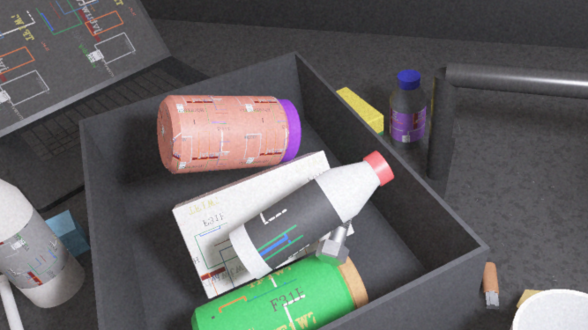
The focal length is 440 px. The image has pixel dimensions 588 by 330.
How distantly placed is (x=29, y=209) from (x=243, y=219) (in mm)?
217

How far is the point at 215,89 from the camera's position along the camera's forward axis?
61.5 centimetres

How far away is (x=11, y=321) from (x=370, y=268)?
0.39 m

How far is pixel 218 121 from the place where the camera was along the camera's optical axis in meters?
0.44

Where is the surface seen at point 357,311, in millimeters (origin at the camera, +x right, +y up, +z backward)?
(47, -108, -323)

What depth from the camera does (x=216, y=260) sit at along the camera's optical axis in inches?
17.41

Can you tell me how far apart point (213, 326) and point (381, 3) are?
2.274 ft

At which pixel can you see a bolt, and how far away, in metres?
(334, 246), 0.389 metres

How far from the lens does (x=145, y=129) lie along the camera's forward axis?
61.1 cm

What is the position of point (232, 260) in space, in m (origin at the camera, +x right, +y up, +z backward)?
(-0.061, -0.095, -0.445)

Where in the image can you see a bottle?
(308,214)

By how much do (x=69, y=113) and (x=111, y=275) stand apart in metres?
0.48

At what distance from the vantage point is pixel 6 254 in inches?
17.88

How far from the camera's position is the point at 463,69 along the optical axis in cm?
44.6

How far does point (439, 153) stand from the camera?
52.4 cm

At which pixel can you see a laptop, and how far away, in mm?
(50, 65), 812 mm

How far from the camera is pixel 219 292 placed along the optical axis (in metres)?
0.44
